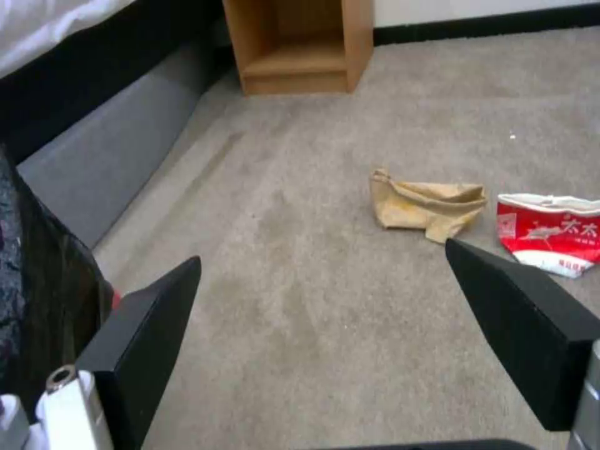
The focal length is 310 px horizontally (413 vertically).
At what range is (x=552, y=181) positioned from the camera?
0.546m

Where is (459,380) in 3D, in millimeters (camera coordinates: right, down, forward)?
(195, 144, 373)

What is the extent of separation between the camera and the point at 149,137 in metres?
0.852

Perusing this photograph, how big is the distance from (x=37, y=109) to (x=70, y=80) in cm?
8.3

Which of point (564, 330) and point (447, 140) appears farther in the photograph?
point (447, 140)

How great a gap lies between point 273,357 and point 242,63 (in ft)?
2.736

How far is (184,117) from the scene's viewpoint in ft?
3.390

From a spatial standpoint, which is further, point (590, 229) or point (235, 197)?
point (235, 197)

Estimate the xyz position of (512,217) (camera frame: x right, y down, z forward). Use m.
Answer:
(0.313, -0.006, 0.451)

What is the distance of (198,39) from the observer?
1.194 m

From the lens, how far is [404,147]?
2.305 feet

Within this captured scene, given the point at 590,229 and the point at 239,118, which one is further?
the point at 239,118

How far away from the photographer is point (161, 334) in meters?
0.097

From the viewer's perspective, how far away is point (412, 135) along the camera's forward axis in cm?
72.6

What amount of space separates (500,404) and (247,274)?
0.391m

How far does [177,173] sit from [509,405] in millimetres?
789

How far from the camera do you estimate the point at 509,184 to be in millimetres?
563
